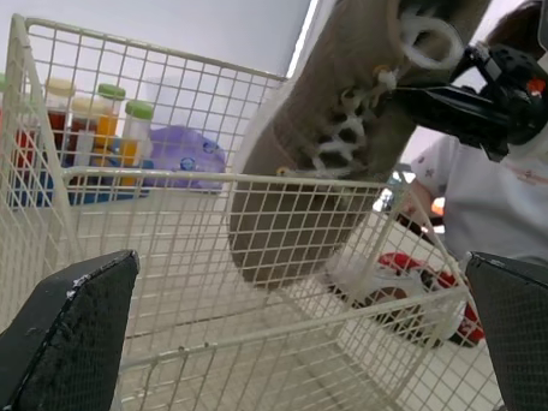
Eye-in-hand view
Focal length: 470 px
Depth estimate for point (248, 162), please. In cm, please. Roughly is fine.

31 cm

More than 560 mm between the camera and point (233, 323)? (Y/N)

N

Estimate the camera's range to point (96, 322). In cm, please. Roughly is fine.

8 cm

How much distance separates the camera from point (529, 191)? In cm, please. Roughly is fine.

91 cm

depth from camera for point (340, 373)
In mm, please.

410 mm

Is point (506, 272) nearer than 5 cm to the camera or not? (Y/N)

N

